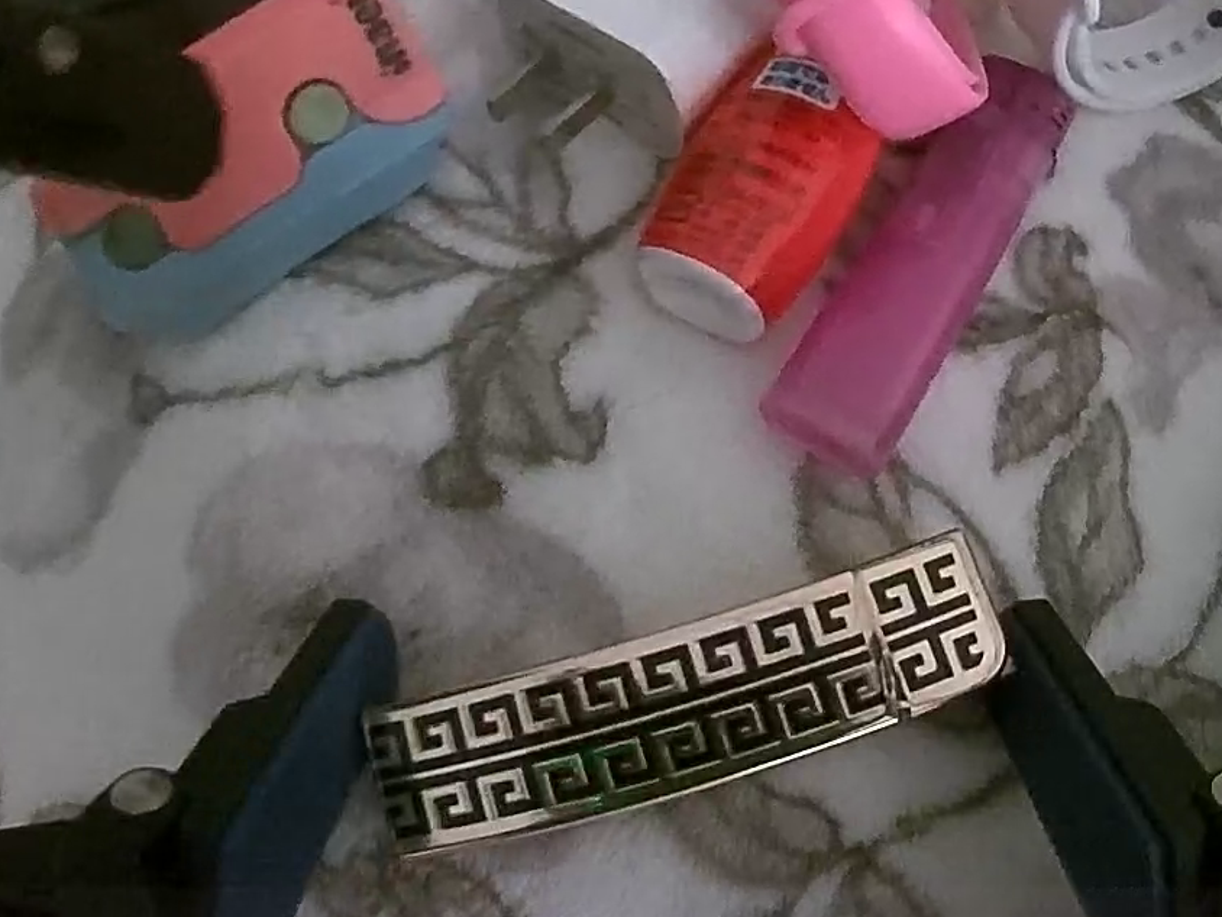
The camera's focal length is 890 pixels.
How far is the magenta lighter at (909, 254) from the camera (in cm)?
13.6
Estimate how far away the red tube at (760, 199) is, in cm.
13.3
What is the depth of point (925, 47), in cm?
11.2
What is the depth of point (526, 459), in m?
0.13
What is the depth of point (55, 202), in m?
0.11
